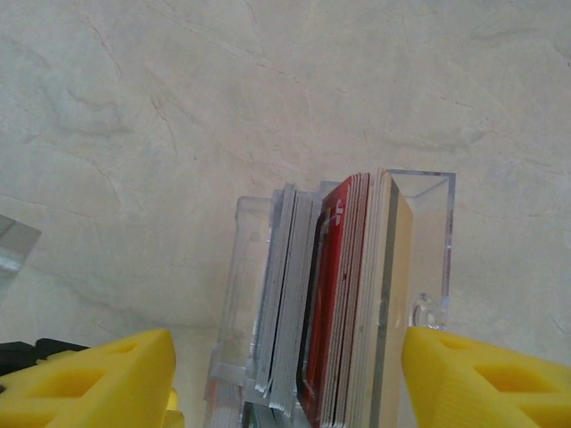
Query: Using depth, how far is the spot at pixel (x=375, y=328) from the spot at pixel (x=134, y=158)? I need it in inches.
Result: 8.3 in
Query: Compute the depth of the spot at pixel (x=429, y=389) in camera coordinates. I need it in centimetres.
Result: 7.8 cm
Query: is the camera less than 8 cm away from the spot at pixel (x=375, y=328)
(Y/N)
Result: N
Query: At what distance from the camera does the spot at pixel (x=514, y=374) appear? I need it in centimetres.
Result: 7.0 cm
